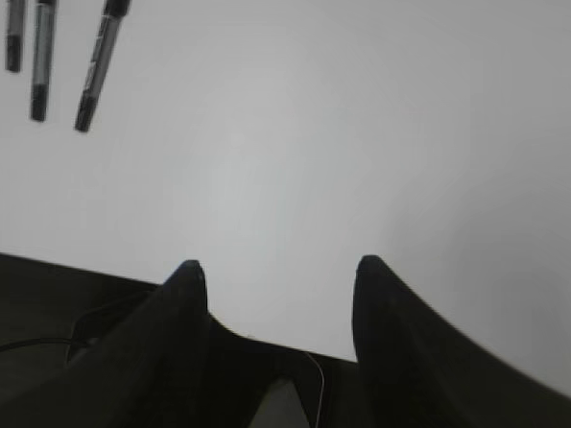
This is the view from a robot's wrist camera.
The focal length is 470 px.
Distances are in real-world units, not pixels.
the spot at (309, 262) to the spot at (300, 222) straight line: 2.8 centimeters.
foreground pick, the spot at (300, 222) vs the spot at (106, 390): The spot at (106, 390).
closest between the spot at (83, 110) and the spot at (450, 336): The spot at (450, 336).
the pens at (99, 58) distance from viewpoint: 34.3 centimeters.
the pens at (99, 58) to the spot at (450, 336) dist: 33.6 centimeters.
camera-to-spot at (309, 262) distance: 32.1 centimeters.
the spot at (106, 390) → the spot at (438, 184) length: 27.6 centimeters.
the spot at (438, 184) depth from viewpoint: 30.9 centimeters.
